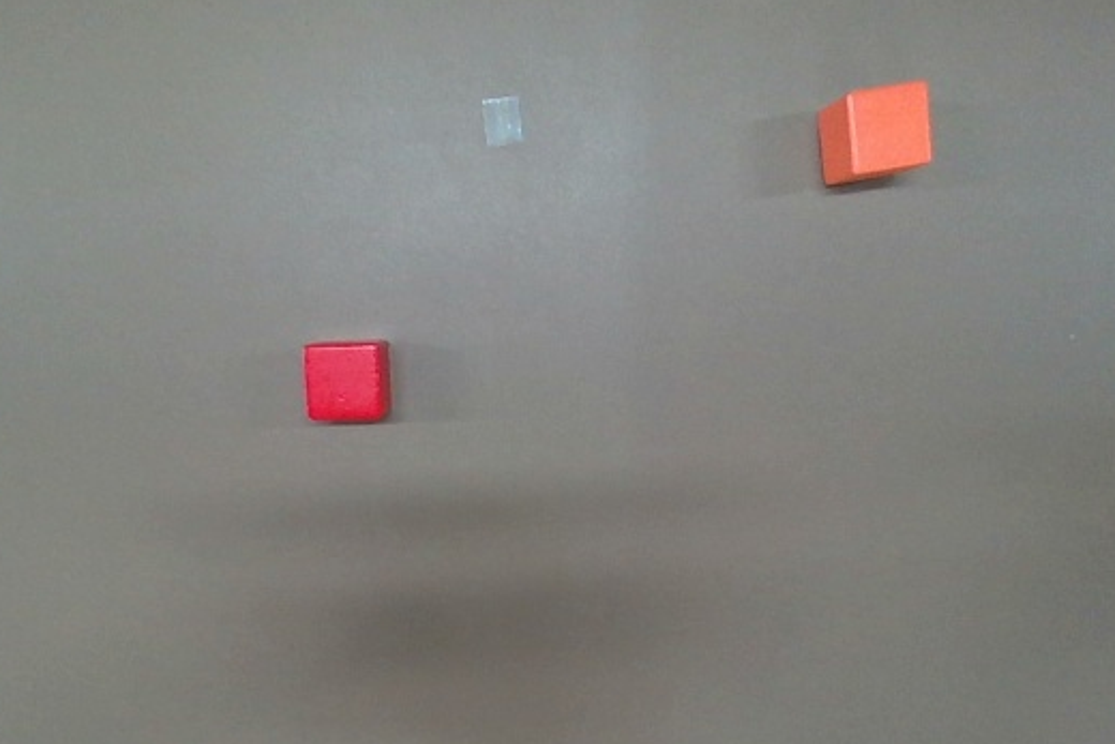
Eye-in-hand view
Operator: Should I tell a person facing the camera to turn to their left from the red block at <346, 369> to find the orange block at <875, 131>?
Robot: yes
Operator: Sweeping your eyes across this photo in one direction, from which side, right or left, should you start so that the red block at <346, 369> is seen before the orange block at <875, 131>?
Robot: left
